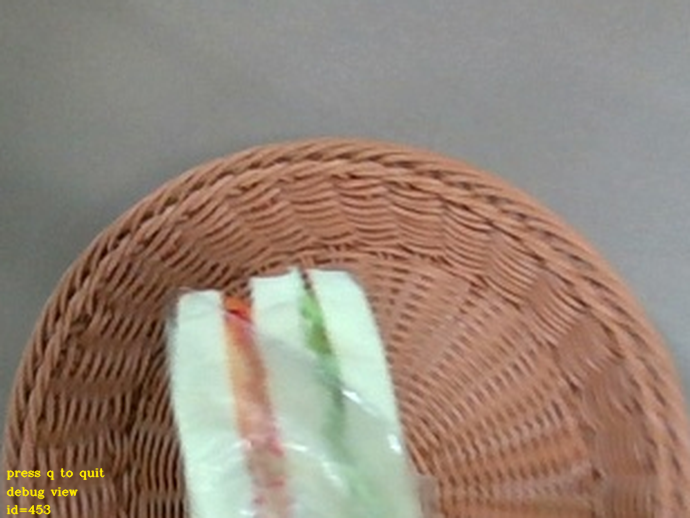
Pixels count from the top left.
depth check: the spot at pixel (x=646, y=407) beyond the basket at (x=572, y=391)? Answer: no
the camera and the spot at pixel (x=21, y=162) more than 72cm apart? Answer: no
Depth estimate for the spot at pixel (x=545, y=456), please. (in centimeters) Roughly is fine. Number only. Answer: 36
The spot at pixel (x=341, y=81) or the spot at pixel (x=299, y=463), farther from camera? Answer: spot at pixel (x=341, y=81)
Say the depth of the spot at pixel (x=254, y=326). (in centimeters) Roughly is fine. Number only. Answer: 22
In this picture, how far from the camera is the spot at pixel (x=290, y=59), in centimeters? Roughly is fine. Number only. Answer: 41
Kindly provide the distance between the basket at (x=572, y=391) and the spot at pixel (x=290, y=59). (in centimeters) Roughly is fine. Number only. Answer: 20
